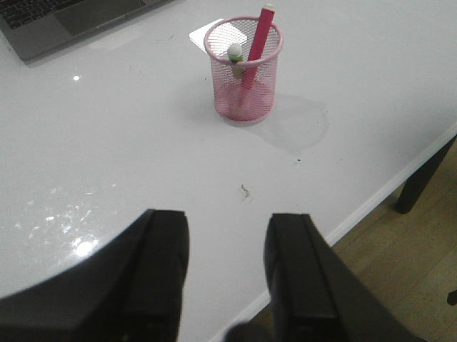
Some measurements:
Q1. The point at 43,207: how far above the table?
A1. 0 inches

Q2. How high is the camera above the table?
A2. 13 inches

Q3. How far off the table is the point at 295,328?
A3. 10 inches

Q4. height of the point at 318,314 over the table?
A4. 10 inches

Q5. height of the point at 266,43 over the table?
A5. 3 inches

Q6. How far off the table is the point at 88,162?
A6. 0 inches

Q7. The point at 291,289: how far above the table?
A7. 10 inches

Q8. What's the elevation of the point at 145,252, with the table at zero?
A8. 10 inches

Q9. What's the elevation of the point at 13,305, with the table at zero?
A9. 11 inches

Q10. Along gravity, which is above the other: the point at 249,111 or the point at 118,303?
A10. The point at 118,303

